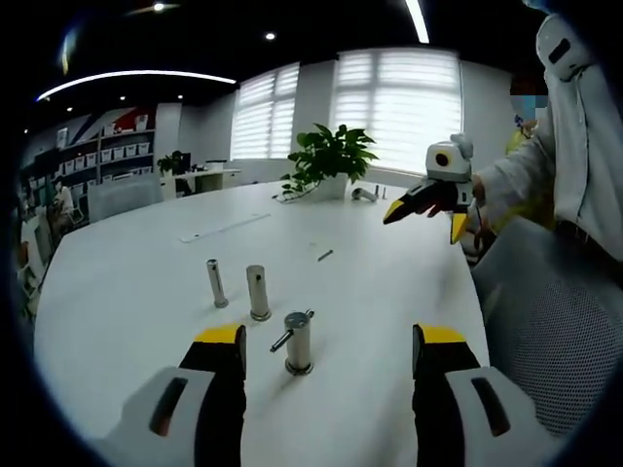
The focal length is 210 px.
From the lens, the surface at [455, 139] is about one foot away.
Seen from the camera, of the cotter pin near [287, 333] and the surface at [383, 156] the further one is the surface at [383, 156].
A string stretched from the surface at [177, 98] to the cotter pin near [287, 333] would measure nineteen feet.
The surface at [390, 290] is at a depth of one foot.
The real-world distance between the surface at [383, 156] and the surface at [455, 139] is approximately seven feet.
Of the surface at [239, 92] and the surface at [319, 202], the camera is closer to the surface at [319, 202].
